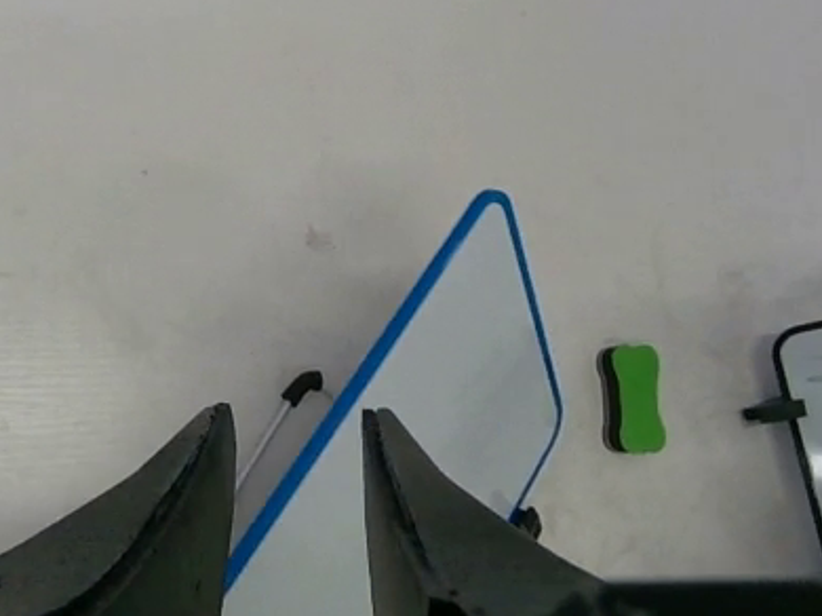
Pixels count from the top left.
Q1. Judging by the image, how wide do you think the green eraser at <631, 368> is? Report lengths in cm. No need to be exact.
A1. about 4 centimeters

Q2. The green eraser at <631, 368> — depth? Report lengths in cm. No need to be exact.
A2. about 55 centimeters

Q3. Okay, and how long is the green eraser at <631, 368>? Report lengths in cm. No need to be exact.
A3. about 7 centimeters

